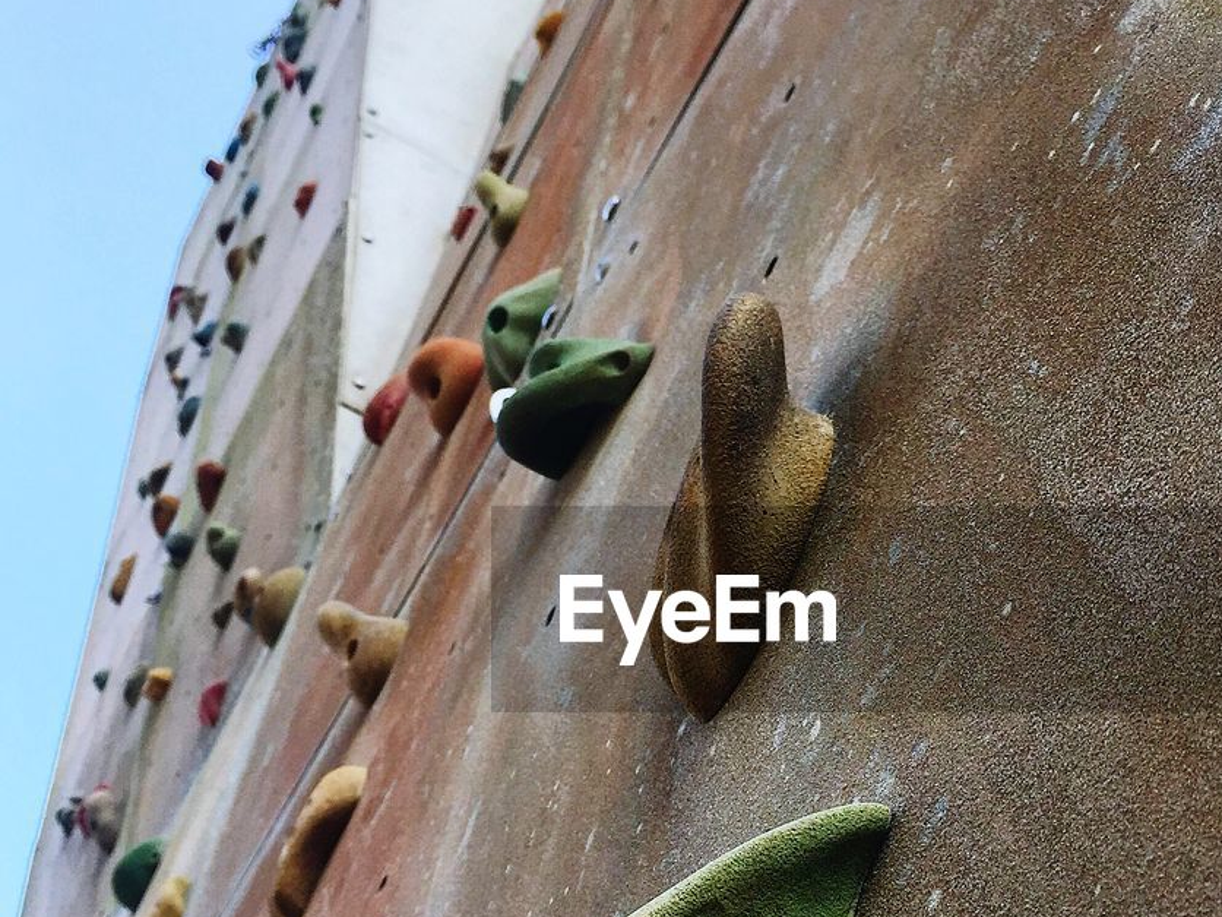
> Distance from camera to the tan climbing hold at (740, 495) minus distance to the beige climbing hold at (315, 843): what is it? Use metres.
About -0.731 meters
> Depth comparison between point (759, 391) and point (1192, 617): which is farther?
Point (759, 391)
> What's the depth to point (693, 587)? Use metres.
About 1.129 meters
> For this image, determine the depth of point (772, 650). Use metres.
About 1.088 meters
